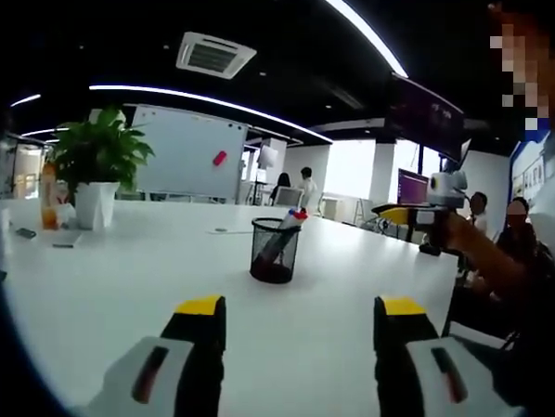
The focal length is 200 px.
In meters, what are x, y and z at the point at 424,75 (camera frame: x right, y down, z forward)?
(1.878, -1.801, 1.583)

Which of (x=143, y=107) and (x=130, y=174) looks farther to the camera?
(x=143, y=107)

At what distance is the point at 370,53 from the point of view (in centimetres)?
175.3

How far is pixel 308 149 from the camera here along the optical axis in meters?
5.570

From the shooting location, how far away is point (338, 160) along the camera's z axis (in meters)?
5.077

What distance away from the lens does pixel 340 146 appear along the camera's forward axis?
5.078 meters

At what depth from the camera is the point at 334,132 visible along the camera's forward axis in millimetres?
5014

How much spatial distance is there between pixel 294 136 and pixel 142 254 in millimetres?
5594

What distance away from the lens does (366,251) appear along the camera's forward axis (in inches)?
22.51

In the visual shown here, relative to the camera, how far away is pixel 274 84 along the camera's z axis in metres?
3.101

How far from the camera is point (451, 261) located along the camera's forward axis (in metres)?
0.477

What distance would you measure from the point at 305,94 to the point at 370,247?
11.912 ft

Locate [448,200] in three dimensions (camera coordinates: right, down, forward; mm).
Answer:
(313, -19, 259)

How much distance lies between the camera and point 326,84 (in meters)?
2.857

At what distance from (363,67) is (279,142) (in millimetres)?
3676

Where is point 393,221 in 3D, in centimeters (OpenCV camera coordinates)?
(19.5, 2.1, 28.8)

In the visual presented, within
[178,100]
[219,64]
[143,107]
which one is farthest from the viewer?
[178,100]

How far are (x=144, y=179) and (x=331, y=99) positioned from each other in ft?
11.971

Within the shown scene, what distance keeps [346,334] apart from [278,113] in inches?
197.55

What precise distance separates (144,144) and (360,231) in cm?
95.8

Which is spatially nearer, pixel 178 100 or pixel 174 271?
pixel 174 271

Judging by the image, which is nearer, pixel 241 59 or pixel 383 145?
pixel 241 59

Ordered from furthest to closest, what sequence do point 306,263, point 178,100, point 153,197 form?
point 178,100
point 153,197
point 306,263
